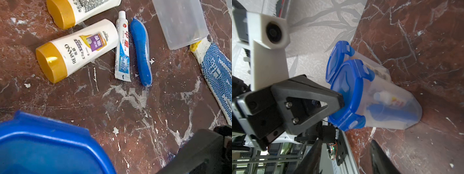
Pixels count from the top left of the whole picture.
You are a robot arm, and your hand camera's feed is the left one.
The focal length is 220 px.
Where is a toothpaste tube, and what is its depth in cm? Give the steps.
Pixel: (122, 46)
Opposite edges: (122, 11), (122, 80)
Span in the image = 80 - 11 = 69 px
Actual span ≈ 10.7 cm
Depth = focal length × actual span / span in the image = 220 × 10.7 / 69 = 34.1 cm
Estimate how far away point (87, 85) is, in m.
0.290
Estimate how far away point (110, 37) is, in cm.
30.3
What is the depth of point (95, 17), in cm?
33.0
